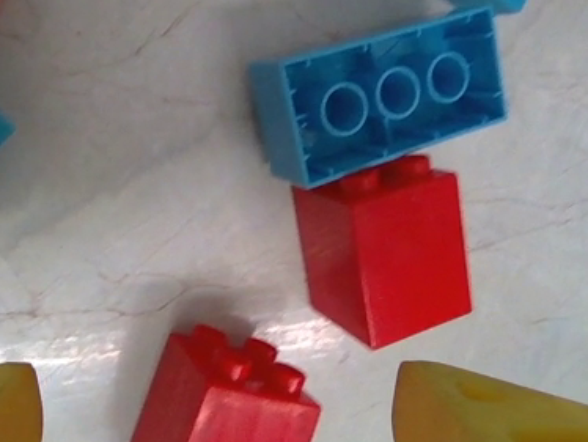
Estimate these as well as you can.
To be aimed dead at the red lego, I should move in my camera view down.
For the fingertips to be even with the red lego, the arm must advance 3 cm.
